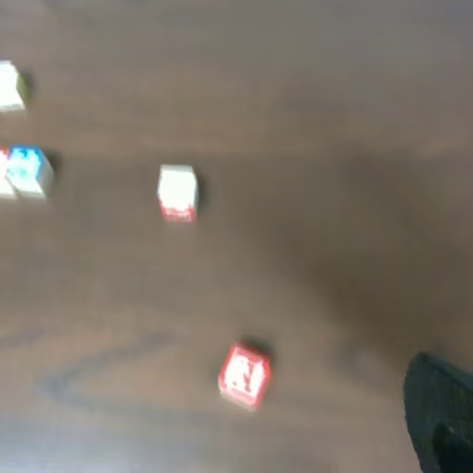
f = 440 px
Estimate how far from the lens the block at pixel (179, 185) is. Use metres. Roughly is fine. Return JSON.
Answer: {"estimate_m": 0.39}
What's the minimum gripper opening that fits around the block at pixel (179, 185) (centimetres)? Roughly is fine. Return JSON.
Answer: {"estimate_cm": 3}
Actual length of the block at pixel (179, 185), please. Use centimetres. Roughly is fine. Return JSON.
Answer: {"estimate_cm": 5}
